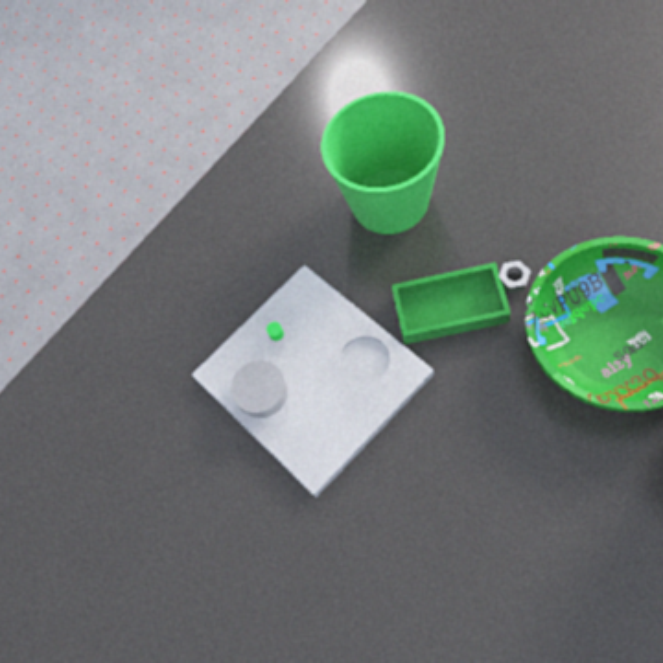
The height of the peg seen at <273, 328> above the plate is 10 mm.
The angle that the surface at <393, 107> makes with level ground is 80°.
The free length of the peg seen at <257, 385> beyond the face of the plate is 14 mm.
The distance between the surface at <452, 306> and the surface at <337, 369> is 97 mm.
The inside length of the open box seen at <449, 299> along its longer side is 70 mm.
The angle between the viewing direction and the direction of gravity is 25°.
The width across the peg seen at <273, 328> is 12 mm.
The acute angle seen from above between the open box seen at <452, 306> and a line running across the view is 10°.
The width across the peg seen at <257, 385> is 40 mm.
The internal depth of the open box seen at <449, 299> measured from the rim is 12 mm.
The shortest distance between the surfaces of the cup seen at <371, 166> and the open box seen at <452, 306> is 49 mm.
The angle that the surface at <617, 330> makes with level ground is 0°.
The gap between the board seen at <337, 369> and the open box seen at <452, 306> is 4 mm.
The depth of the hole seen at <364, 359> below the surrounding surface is 5 mm.
